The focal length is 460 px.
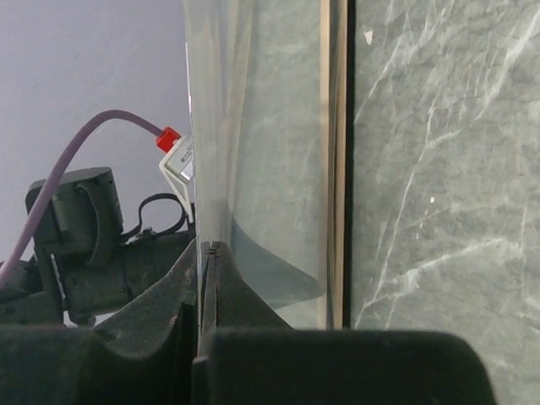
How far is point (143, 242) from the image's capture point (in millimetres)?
376

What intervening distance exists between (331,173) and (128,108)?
14.06 inches

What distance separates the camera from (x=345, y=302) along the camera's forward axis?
0.42 metres

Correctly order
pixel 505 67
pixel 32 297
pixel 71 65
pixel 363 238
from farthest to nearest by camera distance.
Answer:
pixel 71 65 > pixel 363 238 > pixel 32 297 > pixel 505 67

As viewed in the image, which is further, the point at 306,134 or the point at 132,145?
the point at 132,145

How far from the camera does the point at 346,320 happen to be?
420 millimetres

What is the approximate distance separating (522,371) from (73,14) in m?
0.60

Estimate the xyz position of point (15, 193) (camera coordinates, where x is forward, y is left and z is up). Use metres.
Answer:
(0.591, 0.344, 0.012)

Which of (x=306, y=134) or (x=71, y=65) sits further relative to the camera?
(x=71, y=65)

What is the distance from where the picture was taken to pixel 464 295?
0.30 metres

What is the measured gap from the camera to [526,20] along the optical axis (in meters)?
0.24

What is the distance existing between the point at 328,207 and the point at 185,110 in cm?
34.2

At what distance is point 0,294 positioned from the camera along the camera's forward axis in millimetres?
325

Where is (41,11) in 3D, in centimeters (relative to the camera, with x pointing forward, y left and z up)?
(55.8, 29.3, 24.6)

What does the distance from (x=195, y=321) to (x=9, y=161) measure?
60.5 centimetres

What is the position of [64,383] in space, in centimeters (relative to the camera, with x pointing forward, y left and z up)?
(3.0, 1.4, -1.2)

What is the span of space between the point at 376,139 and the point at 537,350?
0.17 meters

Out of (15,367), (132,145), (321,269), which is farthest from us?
(132,145)

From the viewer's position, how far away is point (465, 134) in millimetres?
285

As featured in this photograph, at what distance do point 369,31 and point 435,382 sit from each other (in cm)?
35.9

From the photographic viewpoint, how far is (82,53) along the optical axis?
0.59 meters

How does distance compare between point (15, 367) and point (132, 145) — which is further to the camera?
point (132, 145)

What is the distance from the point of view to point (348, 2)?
367 millimetres
